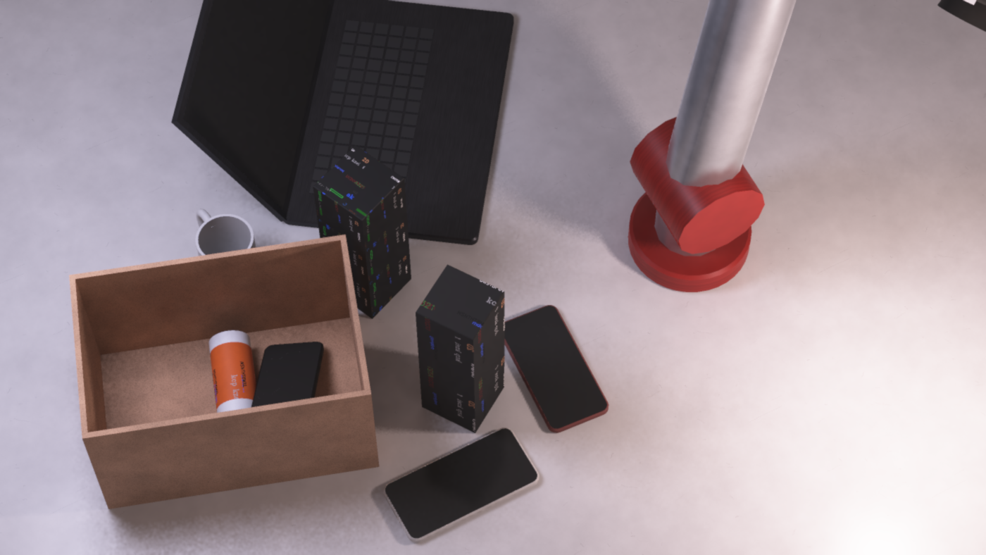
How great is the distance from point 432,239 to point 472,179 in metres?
0.093

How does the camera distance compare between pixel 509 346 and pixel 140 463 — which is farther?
pixel 509 346

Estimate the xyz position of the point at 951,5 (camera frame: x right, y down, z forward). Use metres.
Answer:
(0.502, -0.297, 2.307)

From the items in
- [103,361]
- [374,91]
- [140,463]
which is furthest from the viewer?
[374,91]

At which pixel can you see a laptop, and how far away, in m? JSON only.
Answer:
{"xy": [346, 92], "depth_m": 2.590}

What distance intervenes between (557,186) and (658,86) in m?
0.195

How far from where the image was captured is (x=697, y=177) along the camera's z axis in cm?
231.0

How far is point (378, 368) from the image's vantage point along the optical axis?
7.882ft

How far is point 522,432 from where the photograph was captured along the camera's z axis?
7.740 feet

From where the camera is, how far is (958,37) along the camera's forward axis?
2.646 metres

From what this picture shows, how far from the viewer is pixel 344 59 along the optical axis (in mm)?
2615

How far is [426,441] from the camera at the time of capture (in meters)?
2.354

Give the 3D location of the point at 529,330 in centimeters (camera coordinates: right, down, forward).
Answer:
(4.2, 6.1, 241.8)

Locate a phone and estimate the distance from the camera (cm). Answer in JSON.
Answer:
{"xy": [553, 369], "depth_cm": 239.1}

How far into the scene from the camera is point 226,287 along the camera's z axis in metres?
2.333

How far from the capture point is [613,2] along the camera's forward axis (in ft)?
8.784

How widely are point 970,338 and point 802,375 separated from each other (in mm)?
202

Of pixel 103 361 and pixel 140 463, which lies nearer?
pixel 140 463

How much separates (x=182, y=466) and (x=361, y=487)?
7.92 inches
